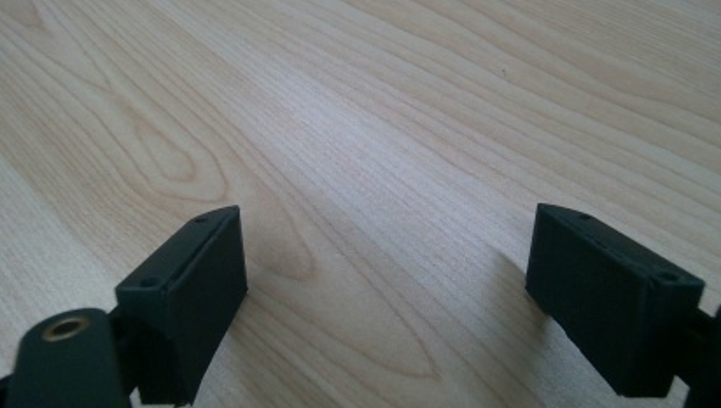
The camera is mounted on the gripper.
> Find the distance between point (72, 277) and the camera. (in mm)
About 103 millimeters
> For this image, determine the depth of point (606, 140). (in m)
About 0.128 meters
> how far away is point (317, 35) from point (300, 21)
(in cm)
About 1.2 centimeters
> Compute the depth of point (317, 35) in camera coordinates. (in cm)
About 15.1 centimeters
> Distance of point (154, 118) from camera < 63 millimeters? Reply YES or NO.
NO
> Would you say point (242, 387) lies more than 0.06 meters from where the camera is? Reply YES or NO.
YES
